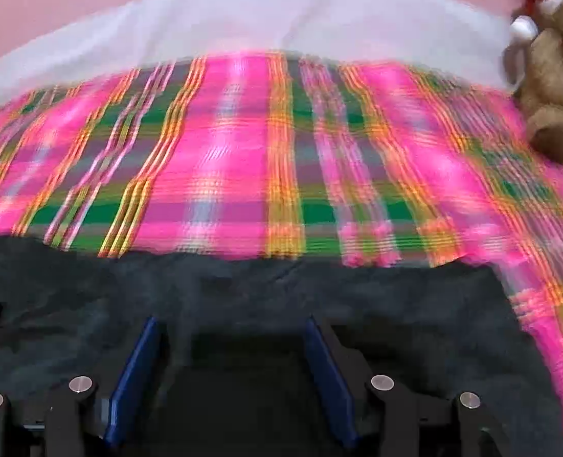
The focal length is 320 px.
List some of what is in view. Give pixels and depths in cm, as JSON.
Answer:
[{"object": "plaid cover", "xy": [233, 156], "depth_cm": 33.0}]

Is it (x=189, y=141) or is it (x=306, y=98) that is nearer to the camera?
(x=189, y=141)

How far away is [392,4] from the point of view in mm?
460

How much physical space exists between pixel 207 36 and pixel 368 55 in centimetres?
31.4

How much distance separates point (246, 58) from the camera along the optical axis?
527mm

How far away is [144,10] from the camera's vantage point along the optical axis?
1.530ft

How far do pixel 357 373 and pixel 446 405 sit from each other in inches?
1.12

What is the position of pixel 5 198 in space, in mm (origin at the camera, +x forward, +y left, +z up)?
(290, 350, 45)

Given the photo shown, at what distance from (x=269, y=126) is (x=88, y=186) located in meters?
0.225

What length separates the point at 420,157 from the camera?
34.7cm

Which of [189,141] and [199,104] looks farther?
[199,104]

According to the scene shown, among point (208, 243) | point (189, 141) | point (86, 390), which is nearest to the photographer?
point (86, 390)

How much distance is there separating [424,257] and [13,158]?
1.791 ft

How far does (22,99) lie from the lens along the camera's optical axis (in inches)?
19.83

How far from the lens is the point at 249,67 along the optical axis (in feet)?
1.652

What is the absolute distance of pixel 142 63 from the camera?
0.545 meters

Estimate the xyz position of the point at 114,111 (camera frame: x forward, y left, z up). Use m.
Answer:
(0.411, 0.249, 0.185)

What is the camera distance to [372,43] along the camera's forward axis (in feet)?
1.710
